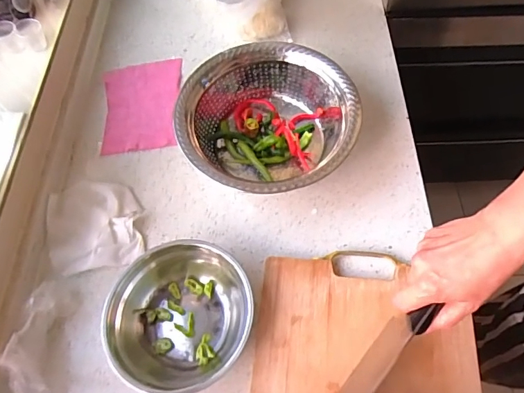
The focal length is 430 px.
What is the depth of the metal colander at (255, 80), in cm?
63.6
